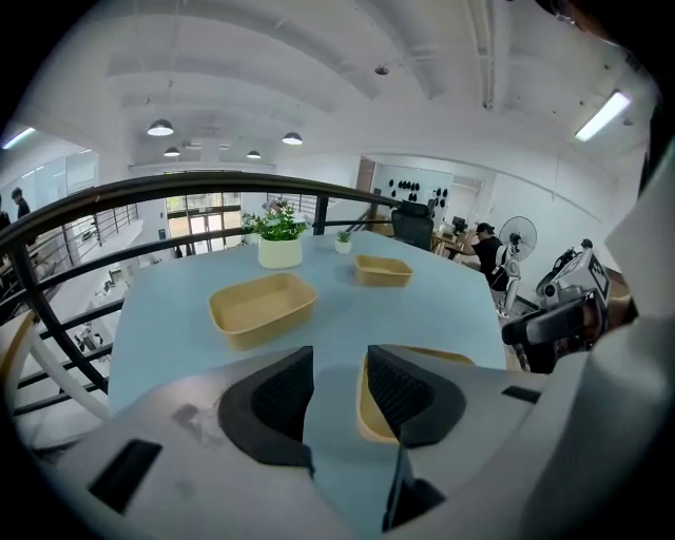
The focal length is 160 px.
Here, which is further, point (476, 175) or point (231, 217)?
point (231, 217)

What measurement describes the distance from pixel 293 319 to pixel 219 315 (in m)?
0.125

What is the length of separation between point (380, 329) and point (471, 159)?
3.740 meters

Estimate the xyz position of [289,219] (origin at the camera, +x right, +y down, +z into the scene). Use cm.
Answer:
(-13.6, -13.0, 40.1)

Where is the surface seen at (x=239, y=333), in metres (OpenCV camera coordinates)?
(-0.125, 0.081, 0.171)

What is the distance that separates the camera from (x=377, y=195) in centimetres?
123.7

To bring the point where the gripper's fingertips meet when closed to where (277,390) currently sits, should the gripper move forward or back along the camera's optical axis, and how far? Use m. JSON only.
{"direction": "back", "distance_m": 0.048}

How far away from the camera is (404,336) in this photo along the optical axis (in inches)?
10.43

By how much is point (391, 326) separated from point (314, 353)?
15.5 cm

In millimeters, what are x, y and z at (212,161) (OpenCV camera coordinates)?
(-4427, -3701, 3997)

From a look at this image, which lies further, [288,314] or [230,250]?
[230,250]

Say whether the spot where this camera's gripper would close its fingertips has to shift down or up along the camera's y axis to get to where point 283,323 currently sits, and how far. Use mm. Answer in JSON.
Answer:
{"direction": "down", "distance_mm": 26}

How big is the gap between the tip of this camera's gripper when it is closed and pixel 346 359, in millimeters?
128

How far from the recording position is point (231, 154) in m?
4.242

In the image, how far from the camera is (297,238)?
432 millimetres

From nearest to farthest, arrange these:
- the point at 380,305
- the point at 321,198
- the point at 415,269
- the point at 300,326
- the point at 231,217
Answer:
the point at 300,326
the point at 380,305
the point at 415,269
the point at 321,198
the point at 231,217

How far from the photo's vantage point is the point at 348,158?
12.606 ft

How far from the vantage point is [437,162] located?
3.404 metres

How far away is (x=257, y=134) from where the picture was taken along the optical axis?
4027 mm

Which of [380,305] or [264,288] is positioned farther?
[380,305]

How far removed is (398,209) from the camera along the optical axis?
5.268 feet

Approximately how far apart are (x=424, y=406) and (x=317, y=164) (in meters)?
5.606

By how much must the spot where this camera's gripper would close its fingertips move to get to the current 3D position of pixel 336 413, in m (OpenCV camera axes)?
(-0.012, 0.108, 0.031)

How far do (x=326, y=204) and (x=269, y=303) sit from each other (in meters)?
0.747

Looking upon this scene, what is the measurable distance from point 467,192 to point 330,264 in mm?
5464

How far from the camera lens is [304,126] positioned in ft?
13.325

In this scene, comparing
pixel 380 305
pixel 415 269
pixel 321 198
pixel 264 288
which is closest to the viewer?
pixel 264 288
